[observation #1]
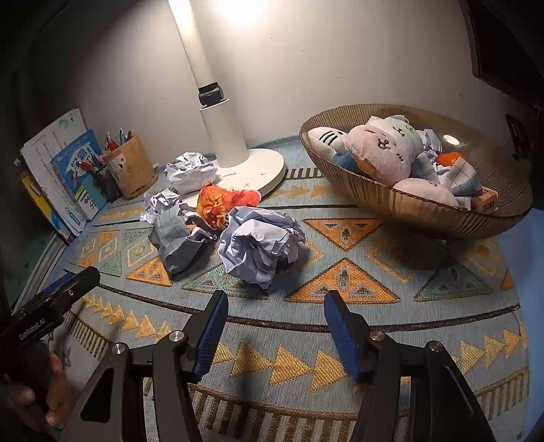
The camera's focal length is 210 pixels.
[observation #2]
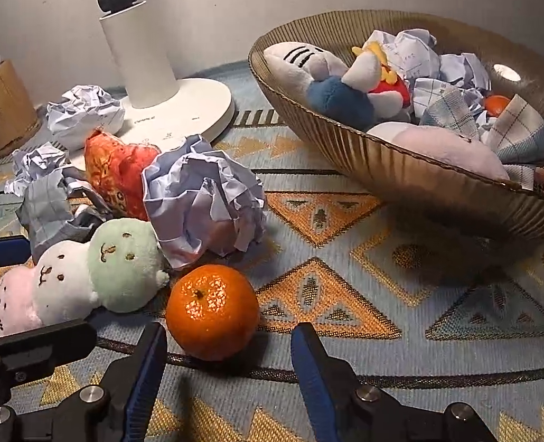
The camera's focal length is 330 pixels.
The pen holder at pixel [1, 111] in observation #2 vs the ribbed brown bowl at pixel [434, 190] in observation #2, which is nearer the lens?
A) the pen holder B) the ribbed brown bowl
B
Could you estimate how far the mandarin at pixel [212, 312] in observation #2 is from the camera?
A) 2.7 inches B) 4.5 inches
B
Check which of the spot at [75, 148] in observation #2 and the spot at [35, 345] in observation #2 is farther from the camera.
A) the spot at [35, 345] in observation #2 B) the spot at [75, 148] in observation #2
B
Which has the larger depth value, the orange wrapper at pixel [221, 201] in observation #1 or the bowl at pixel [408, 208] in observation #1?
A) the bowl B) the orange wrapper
B
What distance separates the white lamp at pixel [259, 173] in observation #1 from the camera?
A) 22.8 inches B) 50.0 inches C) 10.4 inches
C
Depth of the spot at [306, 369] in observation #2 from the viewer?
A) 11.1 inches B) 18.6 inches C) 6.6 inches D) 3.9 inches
D
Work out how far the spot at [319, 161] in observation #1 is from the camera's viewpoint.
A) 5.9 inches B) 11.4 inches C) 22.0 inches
A
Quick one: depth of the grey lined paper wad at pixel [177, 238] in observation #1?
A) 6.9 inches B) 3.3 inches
A
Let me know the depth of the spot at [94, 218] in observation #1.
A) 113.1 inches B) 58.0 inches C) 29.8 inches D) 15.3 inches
D
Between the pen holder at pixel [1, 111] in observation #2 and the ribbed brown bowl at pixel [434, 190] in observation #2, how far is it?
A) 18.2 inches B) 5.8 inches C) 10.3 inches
A
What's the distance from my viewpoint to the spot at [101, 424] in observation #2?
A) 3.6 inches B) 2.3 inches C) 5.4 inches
B
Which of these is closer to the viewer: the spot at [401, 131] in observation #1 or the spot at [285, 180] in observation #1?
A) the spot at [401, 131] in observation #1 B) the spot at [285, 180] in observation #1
A
